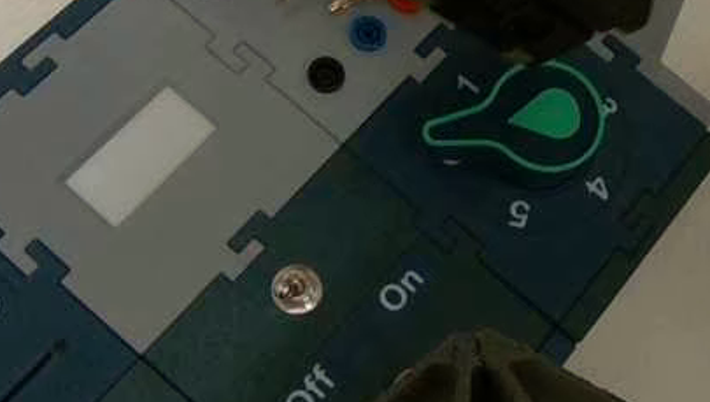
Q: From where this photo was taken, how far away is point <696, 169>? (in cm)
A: about 27.8cm
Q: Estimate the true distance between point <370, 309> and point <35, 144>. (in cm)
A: about 12.9cm
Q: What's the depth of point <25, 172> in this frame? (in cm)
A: about 27.1cm
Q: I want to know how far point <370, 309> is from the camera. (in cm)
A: about 26.1cm
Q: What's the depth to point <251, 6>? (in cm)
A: about 29.1cm
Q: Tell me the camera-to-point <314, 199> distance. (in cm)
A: about 27.1cm
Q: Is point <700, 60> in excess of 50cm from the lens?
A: no
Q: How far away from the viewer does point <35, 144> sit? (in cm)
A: about 27.4cm
